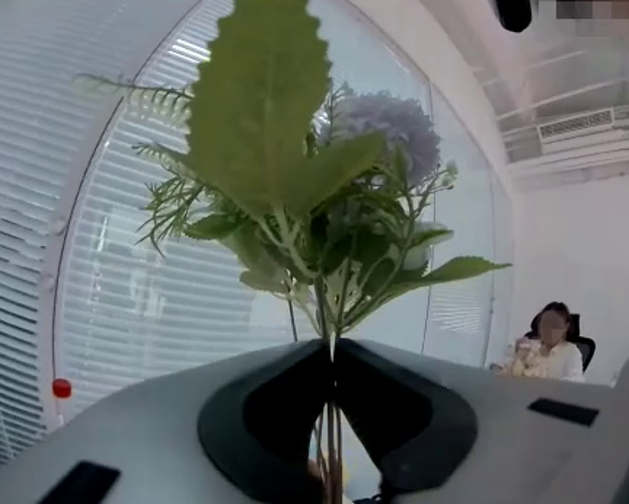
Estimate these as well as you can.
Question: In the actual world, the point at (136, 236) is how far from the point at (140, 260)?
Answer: Around 4.3 centimeters.

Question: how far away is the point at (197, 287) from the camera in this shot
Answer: Around 40.6 centimeters.

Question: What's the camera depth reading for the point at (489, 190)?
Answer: Around 143.5 centimeters.

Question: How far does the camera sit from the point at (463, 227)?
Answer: Around 104.8 centimeters.

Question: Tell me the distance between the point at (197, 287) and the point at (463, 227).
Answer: Around 124.6 centimeters.

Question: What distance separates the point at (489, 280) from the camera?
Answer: Around 133.6 centimeters.

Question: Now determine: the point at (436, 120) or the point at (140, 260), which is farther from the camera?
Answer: The point at (436, 120).

